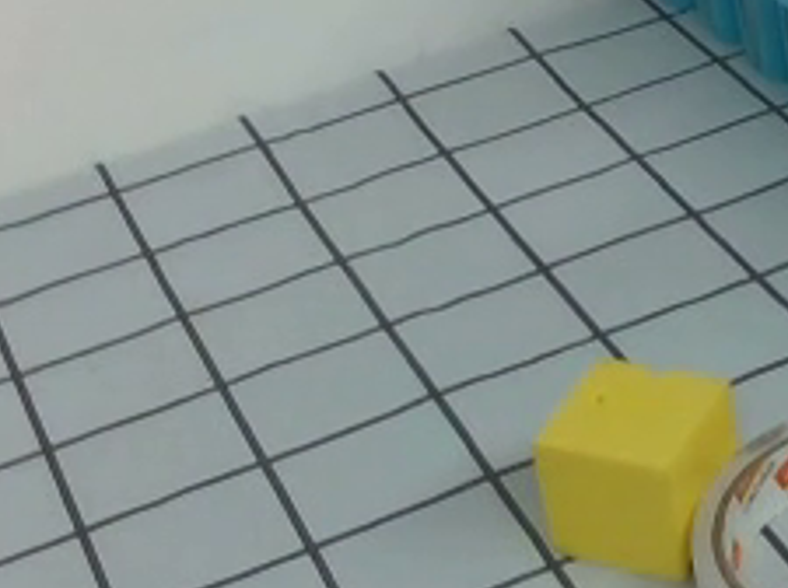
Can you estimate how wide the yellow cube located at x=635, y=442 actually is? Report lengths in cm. Just about 4.0 cm.
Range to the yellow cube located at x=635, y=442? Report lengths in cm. 48.0 cm, roughly.
